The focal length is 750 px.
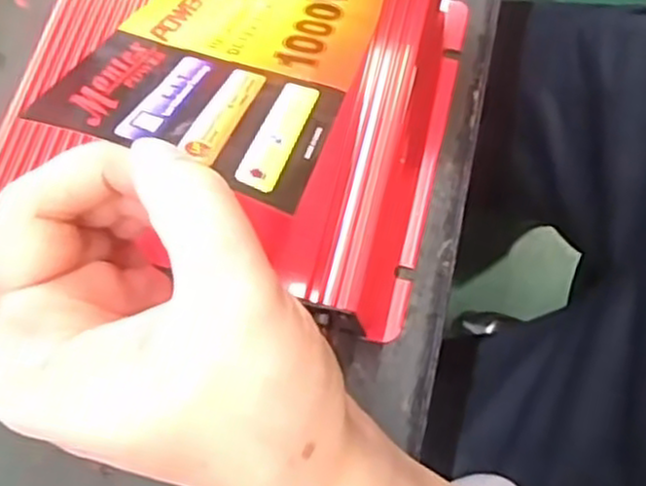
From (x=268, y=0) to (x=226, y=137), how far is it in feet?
0.294

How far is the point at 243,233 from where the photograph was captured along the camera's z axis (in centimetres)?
18.8

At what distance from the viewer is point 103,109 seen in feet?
0.709

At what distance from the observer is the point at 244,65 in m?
0.248

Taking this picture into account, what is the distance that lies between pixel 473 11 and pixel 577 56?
20.5 cm

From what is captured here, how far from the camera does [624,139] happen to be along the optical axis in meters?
0.474

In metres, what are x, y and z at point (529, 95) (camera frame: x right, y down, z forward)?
(0.165, -0.117, 0.573)

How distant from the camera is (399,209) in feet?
1.065

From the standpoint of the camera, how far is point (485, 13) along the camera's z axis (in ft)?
1.141

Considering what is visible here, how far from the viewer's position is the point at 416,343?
314mm

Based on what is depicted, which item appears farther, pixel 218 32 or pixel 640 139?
pixel 640 139

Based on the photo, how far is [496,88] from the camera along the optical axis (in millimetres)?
595

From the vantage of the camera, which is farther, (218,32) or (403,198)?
(403,198)

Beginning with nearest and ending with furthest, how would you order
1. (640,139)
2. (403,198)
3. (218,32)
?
(218,32) < (403,198) < (640,139)

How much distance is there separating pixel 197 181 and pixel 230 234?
1.7 centimetres

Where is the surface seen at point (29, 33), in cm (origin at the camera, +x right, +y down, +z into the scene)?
(-14.3, -10.3, 37.0)

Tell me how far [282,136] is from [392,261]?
0.371 ft

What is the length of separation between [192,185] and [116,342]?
0.138 feet

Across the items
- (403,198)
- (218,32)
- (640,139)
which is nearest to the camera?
(218,32)

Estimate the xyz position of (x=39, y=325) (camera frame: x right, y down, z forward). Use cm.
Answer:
(-6.9, 1.9, 19.5)

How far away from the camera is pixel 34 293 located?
20.2 cm

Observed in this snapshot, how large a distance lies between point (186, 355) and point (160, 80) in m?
0.092
